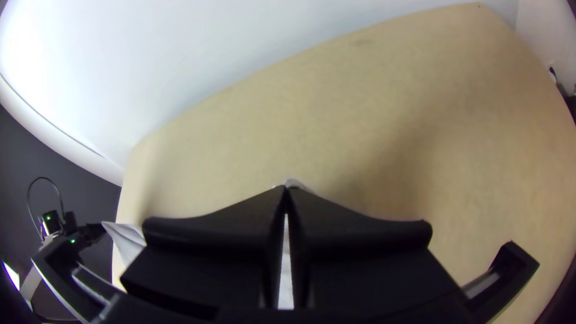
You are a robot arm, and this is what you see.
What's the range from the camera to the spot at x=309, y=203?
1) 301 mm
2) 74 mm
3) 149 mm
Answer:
2
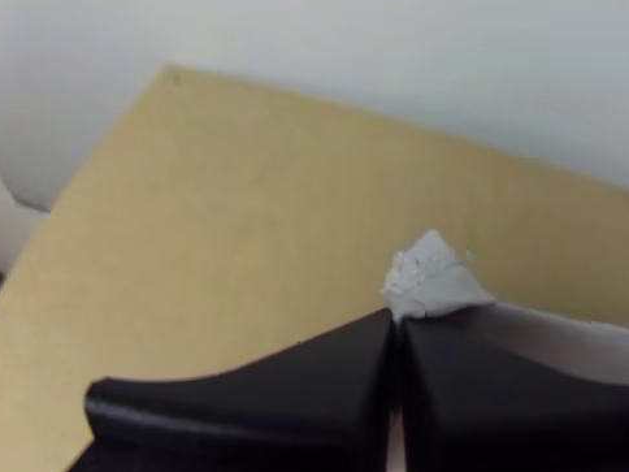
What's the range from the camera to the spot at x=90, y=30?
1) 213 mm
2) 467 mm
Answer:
2
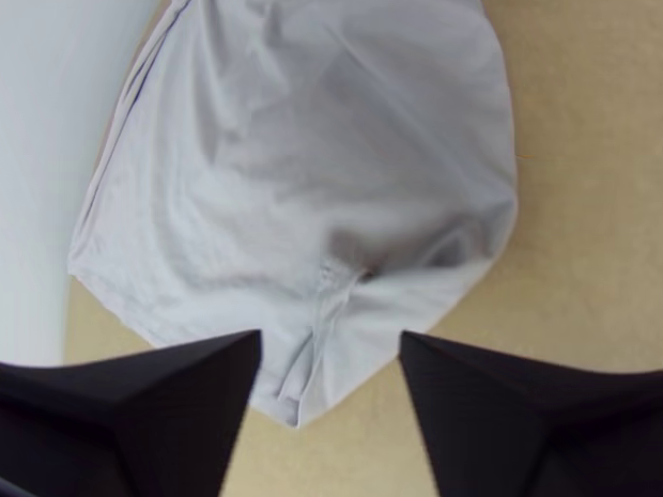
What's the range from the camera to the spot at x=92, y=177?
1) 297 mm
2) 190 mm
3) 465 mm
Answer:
3
